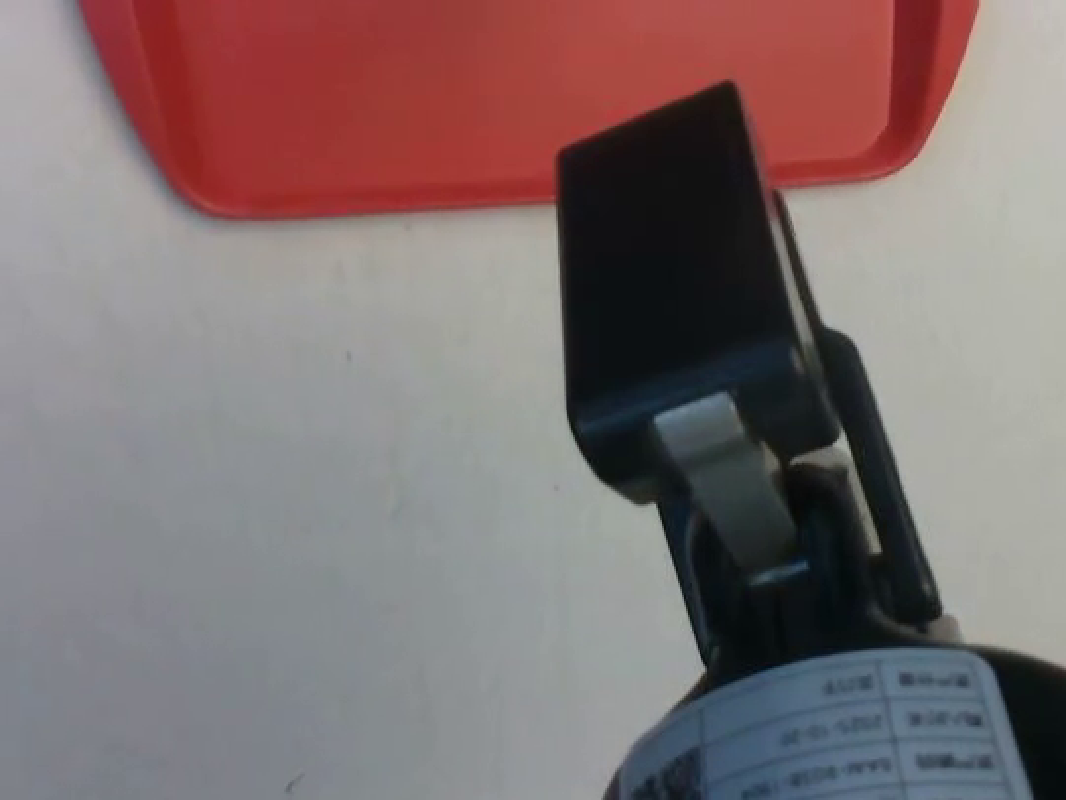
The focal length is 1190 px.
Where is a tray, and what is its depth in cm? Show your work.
Position in the image: (493, 99)
Opposite edges: (125, 109), (940, 109)
Apparent size = 940 - 125 = 815 px
Real size ≈ 36.5 cm
Depth = focal length × real size / apparent size = 1190 × 36.5 / 815 = 53.3 cm
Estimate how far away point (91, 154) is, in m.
0.529
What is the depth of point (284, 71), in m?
0.529
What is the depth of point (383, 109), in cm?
54.2
